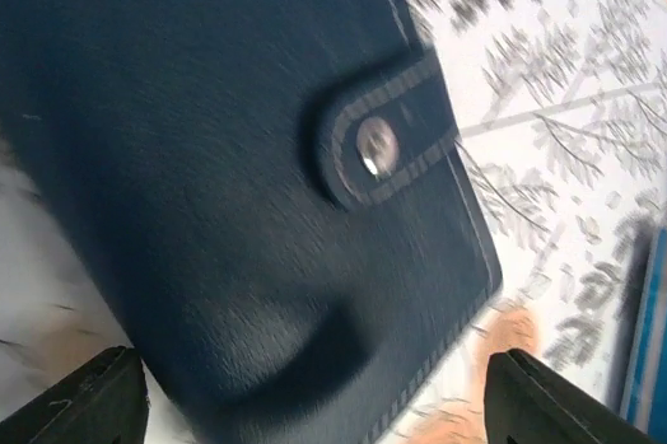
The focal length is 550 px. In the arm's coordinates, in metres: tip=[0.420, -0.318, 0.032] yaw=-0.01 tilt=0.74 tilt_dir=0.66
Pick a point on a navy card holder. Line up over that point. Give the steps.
Navy card holder: at (182, 37)
Where the gripper would land: (312, 375)
Error right in the image ≈ -0.024 m
Error up in the image ≈ 0.056 m
Image right, in the arm's axes = (cos(yaw), sin(yaw)) = (cos(-0.01), sin(-0.01)) = (1.000, -0.010)
Image up, in the arm's axes = (-sin(yaw), cos(yaw)) = (0.010, 1.000)
Move = error right × image right + error up × image up = -0.024 × (1.000, -0.010) + 0.056 × (0.010, 1.000) = (-0.023, 0.056) m
Target = tip + move = (0.420, -0.318) + (-0.023, 0.056) = (0.397, -0.262) m
Length of the move = √((-0.023)² + 0.056²) = 0.061 m
Lined up before the move (within 0.02 m)? 0.061 ≥ 0.02, so no
